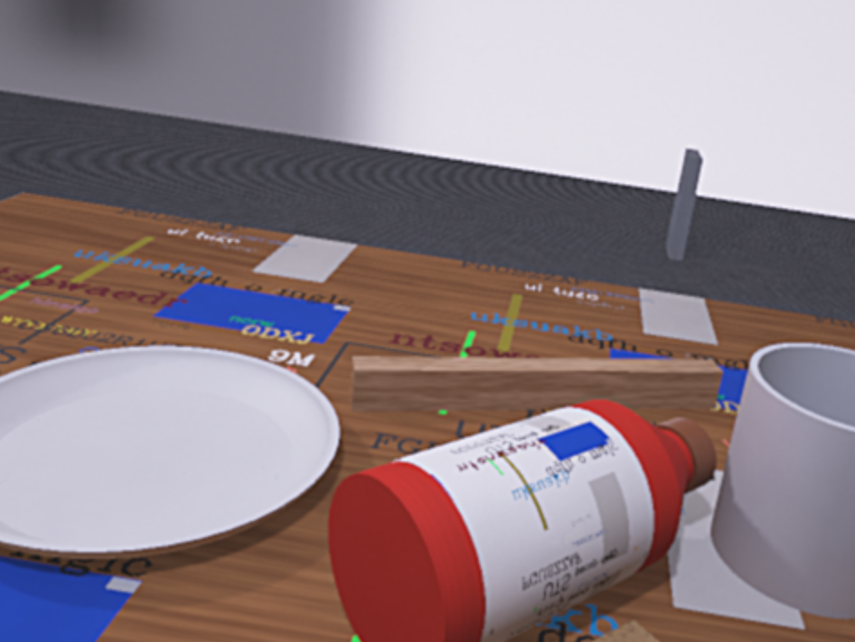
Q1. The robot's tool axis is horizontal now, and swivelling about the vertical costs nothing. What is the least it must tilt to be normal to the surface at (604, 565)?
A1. 1°

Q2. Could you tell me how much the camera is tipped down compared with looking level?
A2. 23°

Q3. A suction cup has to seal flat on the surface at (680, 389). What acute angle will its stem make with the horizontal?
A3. 0°

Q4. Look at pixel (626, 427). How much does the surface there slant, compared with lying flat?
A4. 15°

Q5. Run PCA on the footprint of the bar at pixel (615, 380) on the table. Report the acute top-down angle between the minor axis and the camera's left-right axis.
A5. 79°

